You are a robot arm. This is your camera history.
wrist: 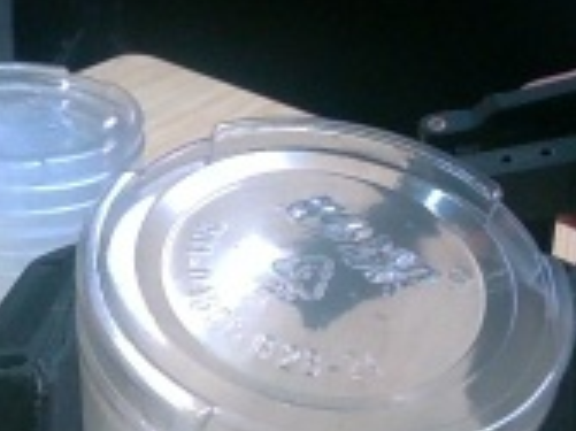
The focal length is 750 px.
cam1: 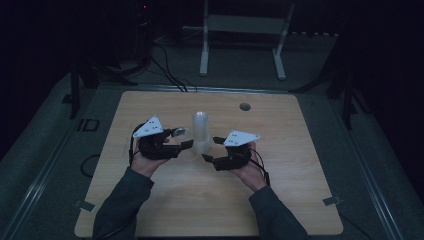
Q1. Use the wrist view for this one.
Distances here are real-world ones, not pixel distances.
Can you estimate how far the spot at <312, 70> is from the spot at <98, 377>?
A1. 1206 mm

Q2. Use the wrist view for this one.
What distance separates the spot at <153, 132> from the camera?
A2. 561 mm

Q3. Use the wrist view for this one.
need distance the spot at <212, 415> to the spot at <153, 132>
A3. 508 mm

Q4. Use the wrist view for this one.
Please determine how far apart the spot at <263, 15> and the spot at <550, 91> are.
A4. 1099 mm

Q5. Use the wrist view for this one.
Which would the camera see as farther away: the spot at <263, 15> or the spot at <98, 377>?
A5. The spot at <263, 15>

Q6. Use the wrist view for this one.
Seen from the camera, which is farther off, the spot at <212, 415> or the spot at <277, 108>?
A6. The spot at <277, 108>

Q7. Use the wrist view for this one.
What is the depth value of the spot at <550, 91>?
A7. 220 mm

